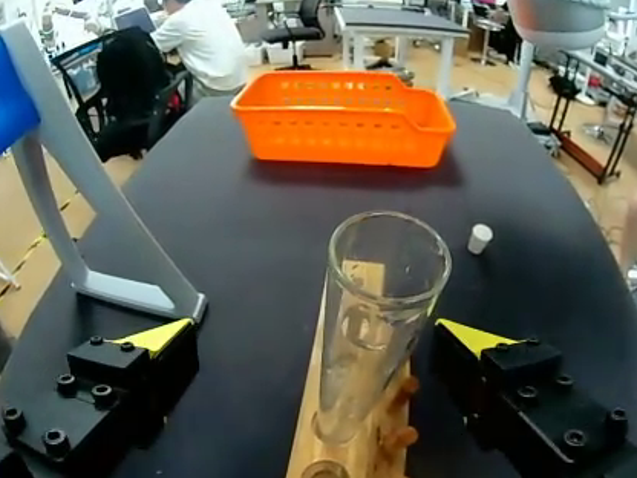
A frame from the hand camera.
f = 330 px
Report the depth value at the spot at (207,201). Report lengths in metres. That's 0.395 metres.
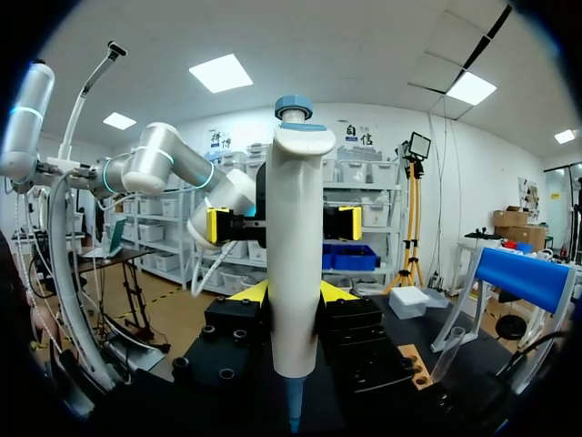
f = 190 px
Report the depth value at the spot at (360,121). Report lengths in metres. That's 2.280 metres.
